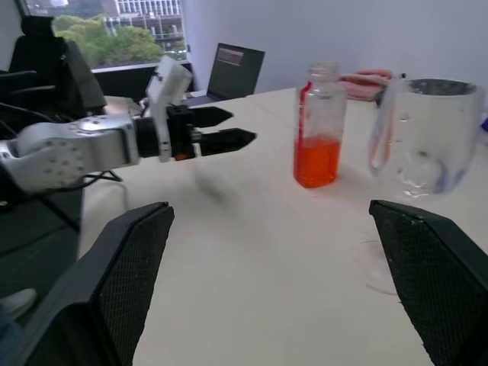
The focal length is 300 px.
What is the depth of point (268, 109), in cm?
67.8
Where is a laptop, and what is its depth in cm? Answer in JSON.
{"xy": [236, 69], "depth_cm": 100.1}
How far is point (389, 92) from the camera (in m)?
0.216
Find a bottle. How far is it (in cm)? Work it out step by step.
Location: (322, 99)
Edge pixels: (316, 187), (324, 63)
Apparent size = sqrt((324 - 316)^2 + (187 - 63)^2) = 124 px
Real size ≈ 15.6 cm
Depth = focal length * real size / apparent size = 300 * 15.6 / 124 = 37.7 cm
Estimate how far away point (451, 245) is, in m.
0.068
